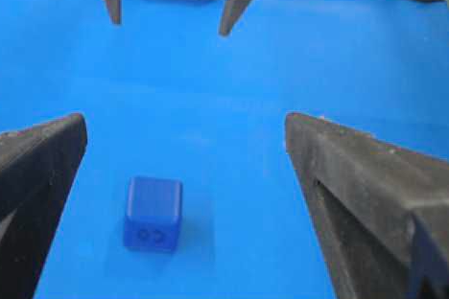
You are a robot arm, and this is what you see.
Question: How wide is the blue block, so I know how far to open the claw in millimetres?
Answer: 39 mm

